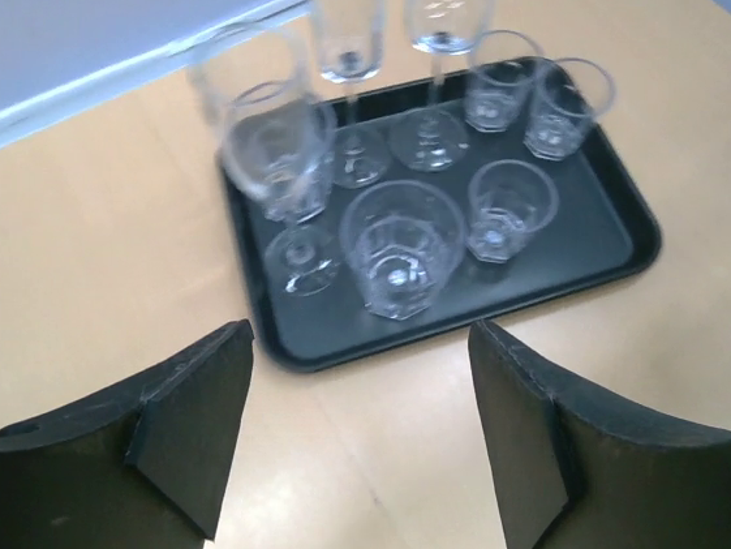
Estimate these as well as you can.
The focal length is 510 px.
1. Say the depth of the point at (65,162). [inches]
18.7 in
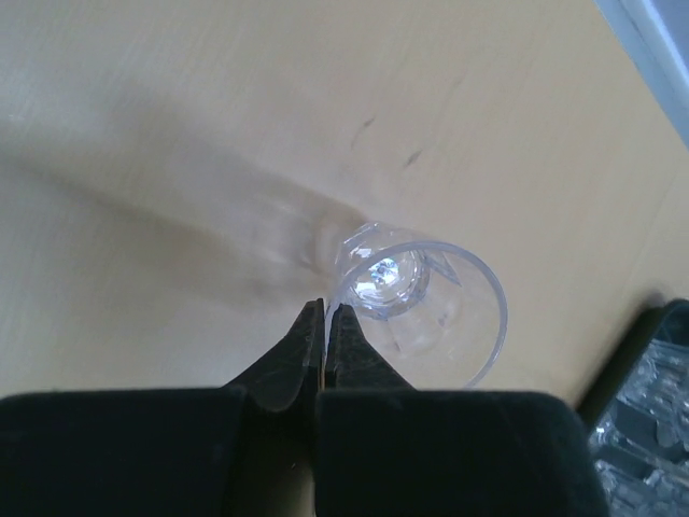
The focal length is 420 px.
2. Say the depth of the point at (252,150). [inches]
7.4 in
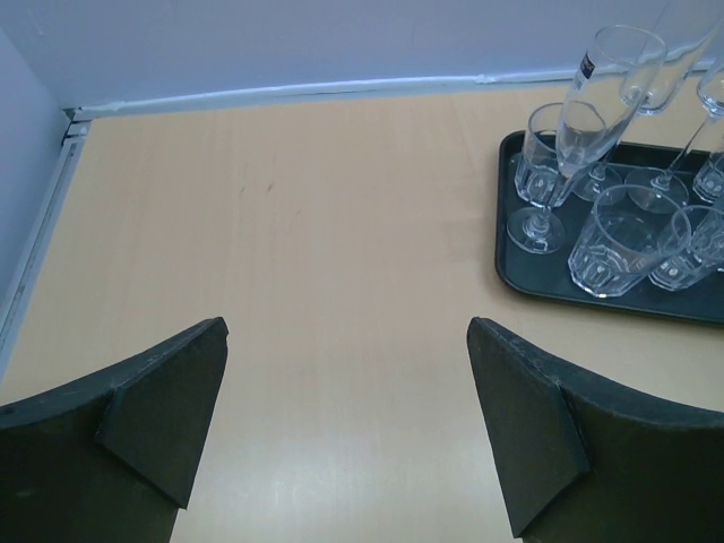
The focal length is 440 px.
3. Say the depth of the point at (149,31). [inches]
22.2 in
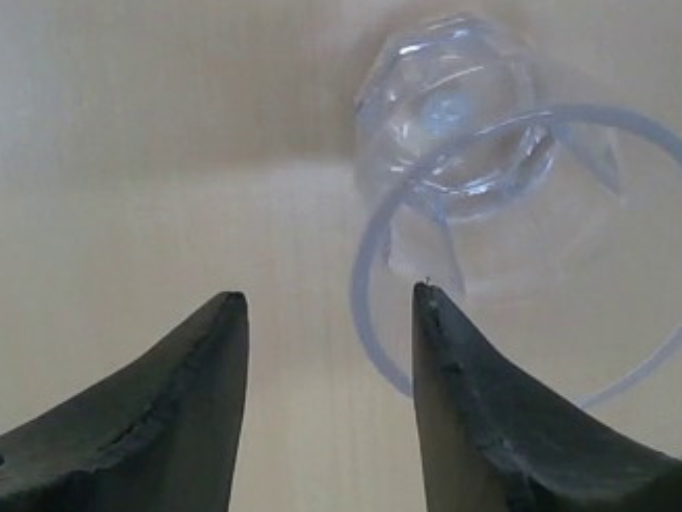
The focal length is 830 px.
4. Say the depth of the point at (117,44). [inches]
7.1 in
